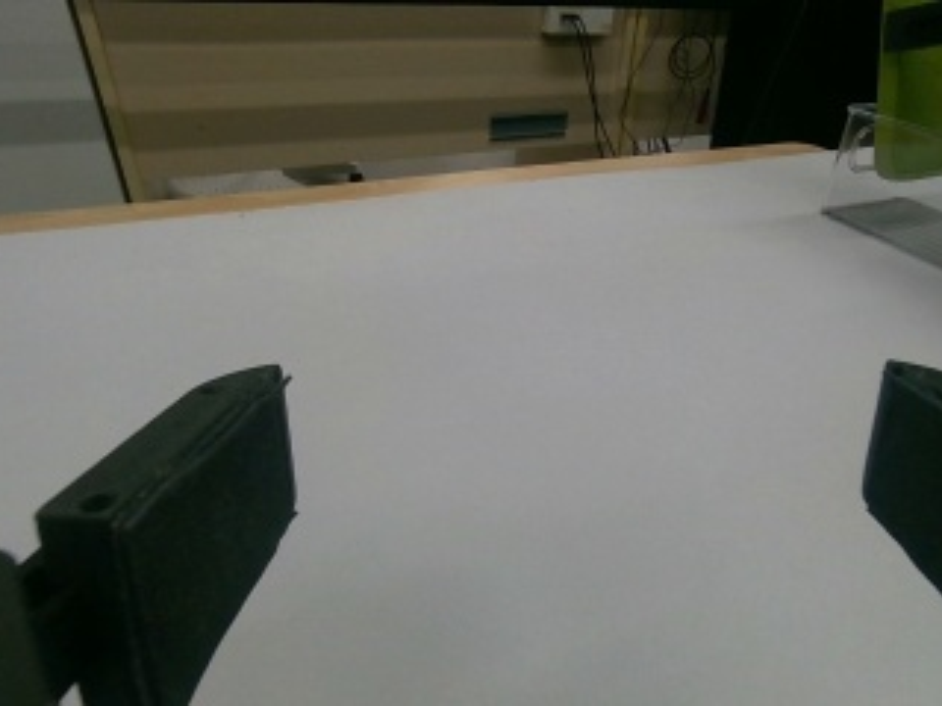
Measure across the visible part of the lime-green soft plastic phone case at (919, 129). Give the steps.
True size ≈ 7.5 cm
Opposite edges: (915, 177), (927, 49)
Size in pixels = √((927 - 915)² + (177 - 49)²) = 129 px
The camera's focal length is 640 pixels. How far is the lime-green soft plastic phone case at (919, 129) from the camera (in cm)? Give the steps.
Distance from the camera = focal length × true size / size in pixels = 640 × 7.5 / 129 = 37.2 cm
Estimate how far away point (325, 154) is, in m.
1.42
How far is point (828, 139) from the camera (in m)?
1.29
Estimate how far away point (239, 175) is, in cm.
137.3
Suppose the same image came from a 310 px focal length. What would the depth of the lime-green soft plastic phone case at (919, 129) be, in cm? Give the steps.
Distance from the camera = focal length × true size / size in pixels = 310 × 7.5 / 129 = 18.0 cm
